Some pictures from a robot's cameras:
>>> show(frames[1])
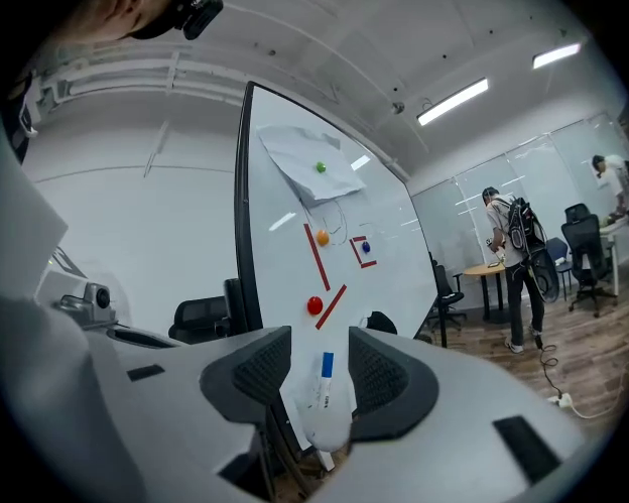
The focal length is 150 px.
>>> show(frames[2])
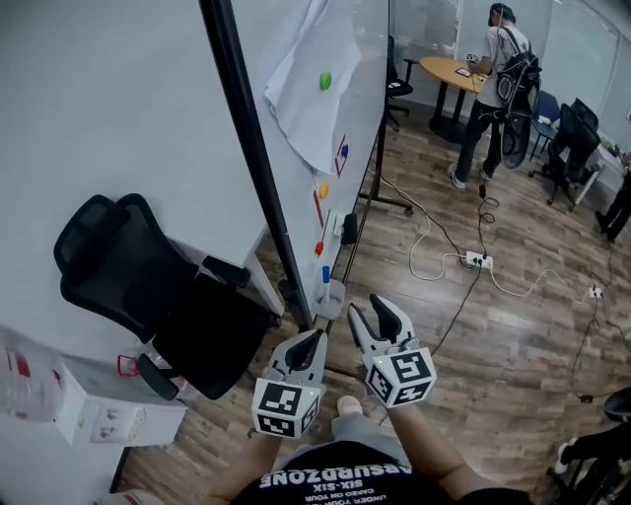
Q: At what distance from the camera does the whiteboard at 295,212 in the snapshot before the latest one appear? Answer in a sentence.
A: The camera sees the whiteboard at 295,212 in the snapshot before the latest one at a depth of 27.4 centimetres.
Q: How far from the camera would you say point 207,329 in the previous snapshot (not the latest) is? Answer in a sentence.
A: In camera coordinates, point 207,329 in the previous snapshot (not the latest) has a depth of 71.0 centimetres.
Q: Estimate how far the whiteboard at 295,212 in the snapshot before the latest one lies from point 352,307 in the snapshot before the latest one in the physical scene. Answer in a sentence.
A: The distance of point 352,307 in the snapshot before the latest one from the whiteboard at 295,212 in the snapshot before the latest one is about 22.3 centimetres.
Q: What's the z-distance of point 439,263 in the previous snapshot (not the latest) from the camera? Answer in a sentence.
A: The depth of point 439,263 in the previous snapshot (not the latest) is 253.0 centimetres.
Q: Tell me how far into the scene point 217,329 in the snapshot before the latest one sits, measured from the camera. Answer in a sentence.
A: The camera sees point 217,329 in the snapshot before the latest one at a depth of 15.2 centimetres.
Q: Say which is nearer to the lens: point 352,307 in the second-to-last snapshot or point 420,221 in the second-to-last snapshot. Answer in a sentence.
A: Comparing how far point 352,307 in the second-to-last snapshot and point 420,221 in the second-to-last snapshot are from the camera, the nearer is point 352,307 in the second-to-last snapshot.
